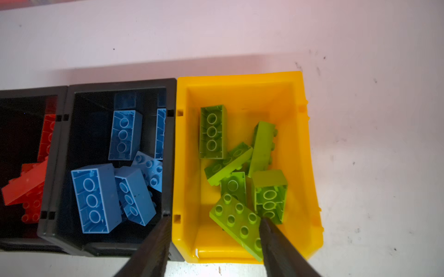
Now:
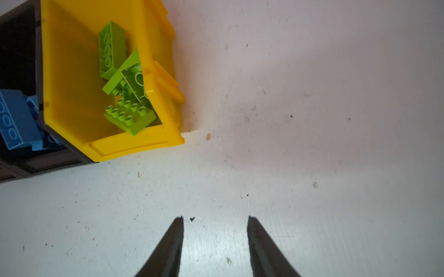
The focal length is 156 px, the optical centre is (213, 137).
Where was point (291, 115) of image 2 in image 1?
[394, 248]
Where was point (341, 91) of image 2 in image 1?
out of view
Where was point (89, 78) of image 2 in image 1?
[195, 165]
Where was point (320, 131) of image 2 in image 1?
[424, 274]
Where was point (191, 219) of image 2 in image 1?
out of view
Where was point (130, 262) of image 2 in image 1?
out of view
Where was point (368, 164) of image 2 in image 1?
out of view
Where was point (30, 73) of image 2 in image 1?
[107, 126]
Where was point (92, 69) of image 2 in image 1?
[196, 152]
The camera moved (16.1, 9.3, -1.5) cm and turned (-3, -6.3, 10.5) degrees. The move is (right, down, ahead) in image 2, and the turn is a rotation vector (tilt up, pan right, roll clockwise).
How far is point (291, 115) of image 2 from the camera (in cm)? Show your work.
Match in image 1: (394, 248)
Lens distortion: small, but non-square pixels can throw off triangulation
Depth by eye ≈ 17.5 cm
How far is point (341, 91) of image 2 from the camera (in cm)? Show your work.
Match in image 1: out of view, so can't triangulate
Depth by eye ≈ 16.5 cm
